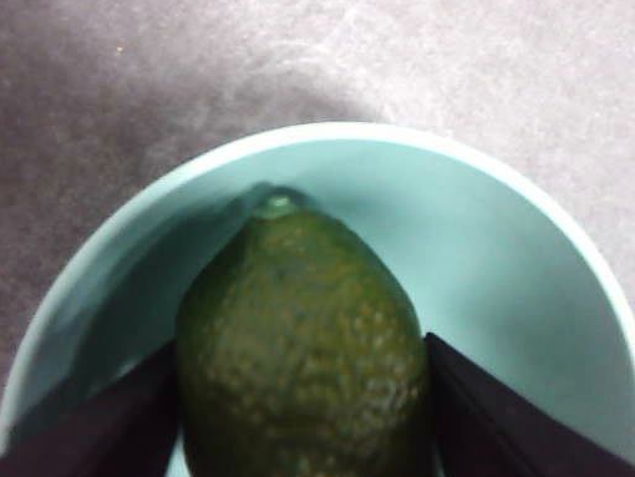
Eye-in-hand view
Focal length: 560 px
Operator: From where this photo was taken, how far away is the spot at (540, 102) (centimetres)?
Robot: It's about 17.8 centimetres away.
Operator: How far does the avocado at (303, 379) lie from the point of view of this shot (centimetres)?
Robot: 9.4 centimetres from the camera.
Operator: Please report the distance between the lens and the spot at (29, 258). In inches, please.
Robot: Roughly 5.7 inches from the viewpoint.
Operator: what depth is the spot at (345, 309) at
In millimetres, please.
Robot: The camera is 98 millimetres from the spot at (345, 309).
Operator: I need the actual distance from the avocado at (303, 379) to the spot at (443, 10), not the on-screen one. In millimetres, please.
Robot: approx 127 millimetres
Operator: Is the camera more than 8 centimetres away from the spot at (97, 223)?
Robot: Yes.
